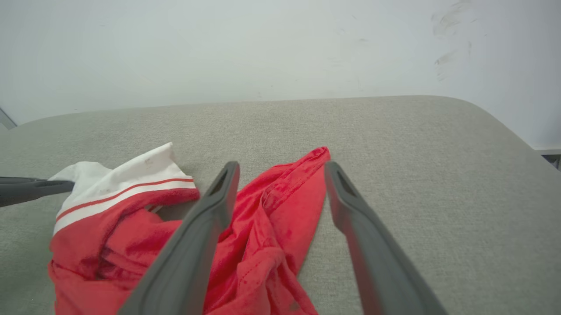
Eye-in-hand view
**Next, the distance between the surface at (502, 179) and the surface at (54, 19). Reply in plain English.**
About 97.4cm.

**Q: distance between the surface at (79, 148) and the surface at (328, 61)? Reply in plain English.**
Just about 55.3cm.

**depth of the surface at (486, 115)
Reply in plain English.**
Around 36.2cm.

**Quick one: depth of the surface at (502, 179)? Reply in plain English.**
I'd estimate 24.0cm.

**Which is nearest the camera out of the surface at (79, 148) and the surface at (143, 110)? Reply in plain English.**
The surface at (79, 148) is the nearer one.

**At what distance from the camera does the surface at (89, 122) appear? Reply in plain English.**
Roughly 44.1cm from the viewpoint.

**Is the camera more than 70cm away from the surface at (328, 61)? Return a boolean.**
False

